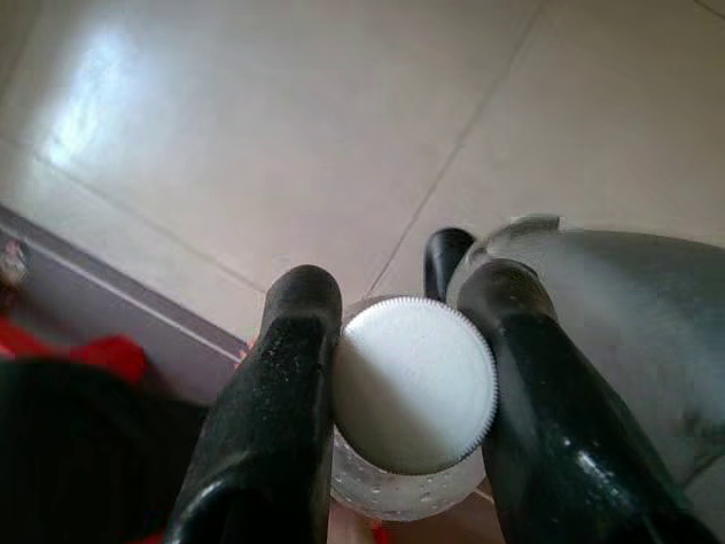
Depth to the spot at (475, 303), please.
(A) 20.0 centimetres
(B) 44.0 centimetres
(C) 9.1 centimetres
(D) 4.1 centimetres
C
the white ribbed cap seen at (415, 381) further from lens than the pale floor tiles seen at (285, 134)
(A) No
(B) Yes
A
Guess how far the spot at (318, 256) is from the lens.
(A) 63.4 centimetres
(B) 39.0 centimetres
A
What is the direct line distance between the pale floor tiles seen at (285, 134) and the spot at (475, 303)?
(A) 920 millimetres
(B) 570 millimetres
B
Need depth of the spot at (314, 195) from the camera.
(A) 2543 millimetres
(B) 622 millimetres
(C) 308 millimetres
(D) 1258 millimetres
B
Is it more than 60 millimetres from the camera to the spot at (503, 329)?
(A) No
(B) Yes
B
